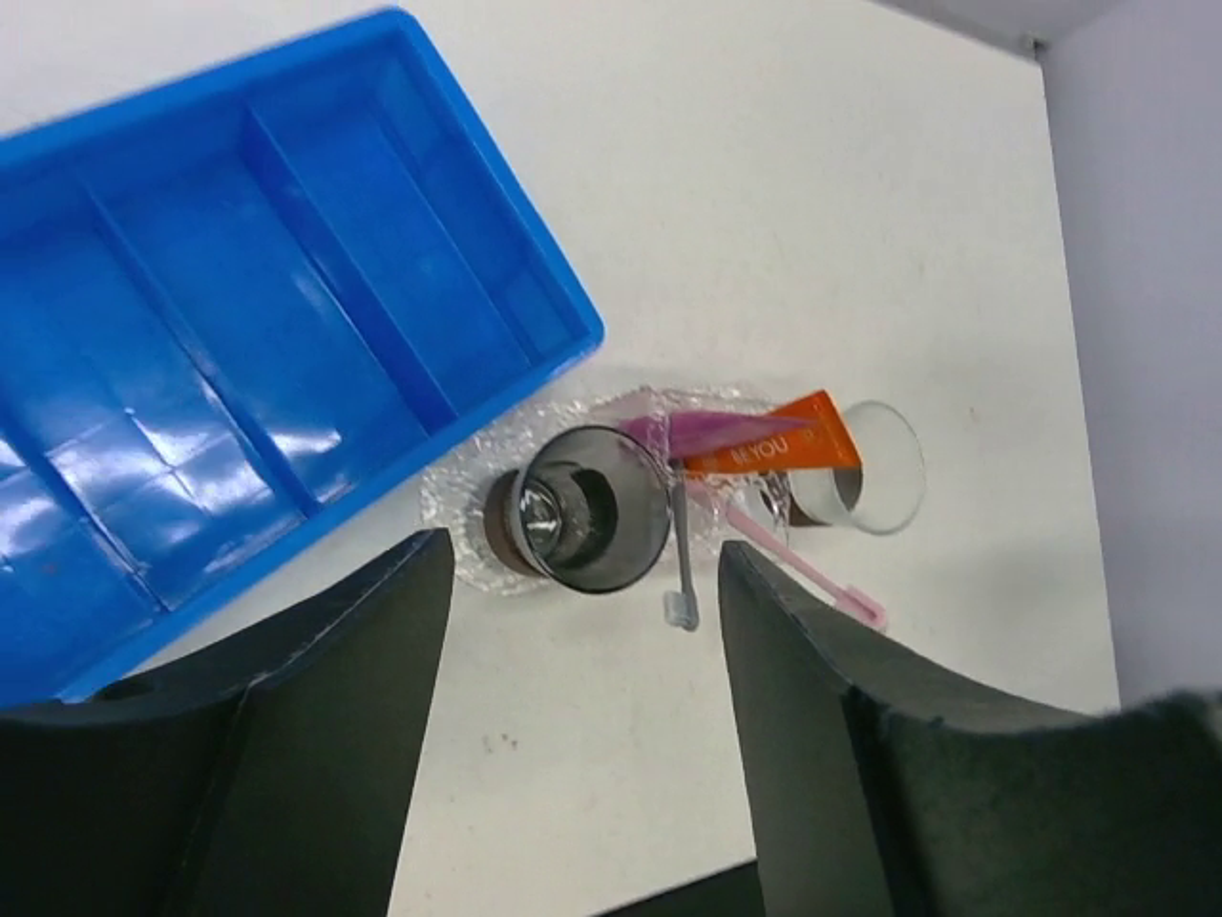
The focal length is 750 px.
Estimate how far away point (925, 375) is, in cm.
65.8
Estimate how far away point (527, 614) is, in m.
0.461
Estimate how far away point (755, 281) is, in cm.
57.5
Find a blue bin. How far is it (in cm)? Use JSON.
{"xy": [281, 272], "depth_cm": 40.8}
